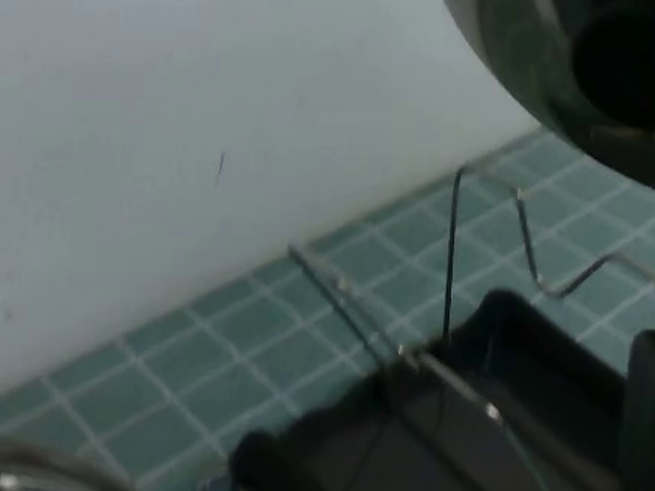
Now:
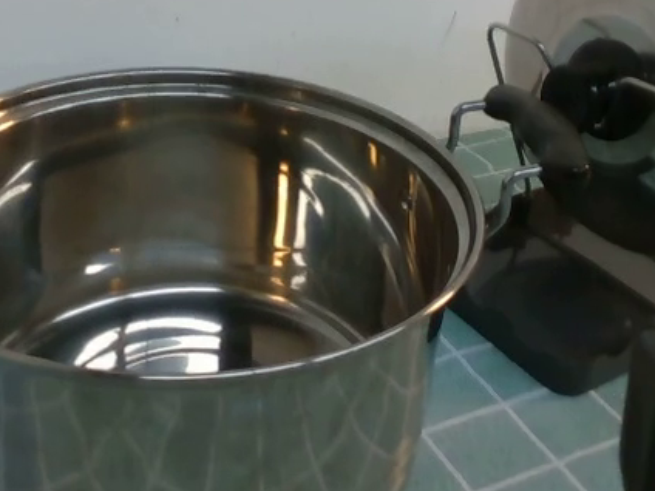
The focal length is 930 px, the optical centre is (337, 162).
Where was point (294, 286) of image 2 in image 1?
out of view
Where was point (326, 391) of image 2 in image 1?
out of view
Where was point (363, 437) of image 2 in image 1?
out of view
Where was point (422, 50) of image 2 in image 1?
[186, 205]
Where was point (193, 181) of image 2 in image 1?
out of view
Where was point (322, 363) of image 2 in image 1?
out of view
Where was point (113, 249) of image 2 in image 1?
out of view
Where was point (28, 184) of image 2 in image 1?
out of view
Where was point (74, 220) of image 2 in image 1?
out of view
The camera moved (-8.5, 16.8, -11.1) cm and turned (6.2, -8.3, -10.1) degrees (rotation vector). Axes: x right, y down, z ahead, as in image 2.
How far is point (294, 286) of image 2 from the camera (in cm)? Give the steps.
In image 1: out of view, so can't triangulate
Estimated depth ≈ 51.5 cm
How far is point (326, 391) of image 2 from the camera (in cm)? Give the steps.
In image 1: out of view, so can't triangulate
Estimated depth ≈ 31.3 cm
